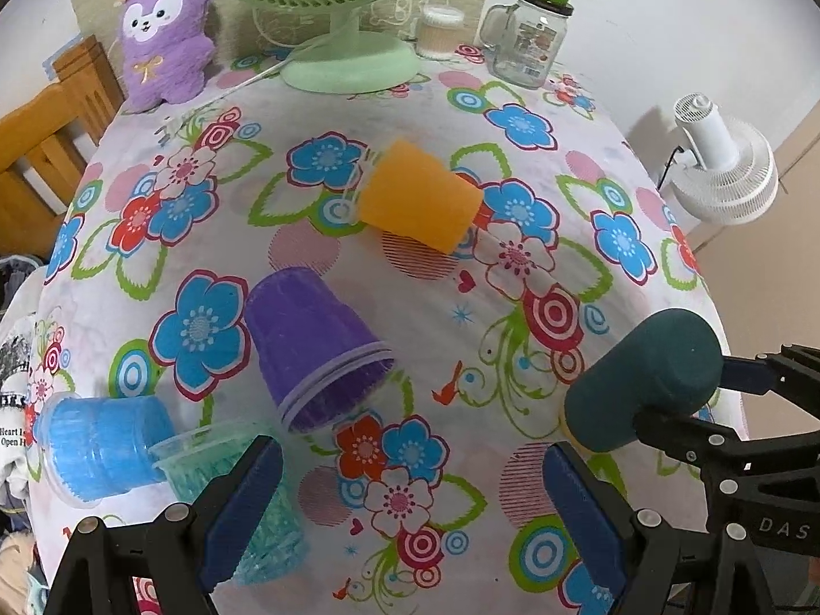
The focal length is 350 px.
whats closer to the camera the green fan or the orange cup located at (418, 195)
orange cup
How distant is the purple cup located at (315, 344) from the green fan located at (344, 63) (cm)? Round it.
36
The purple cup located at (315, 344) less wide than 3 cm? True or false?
False.
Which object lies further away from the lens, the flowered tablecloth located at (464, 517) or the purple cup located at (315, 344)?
flowered tablecloth
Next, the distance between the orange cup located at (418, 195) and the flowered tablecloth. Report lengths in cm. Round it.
20
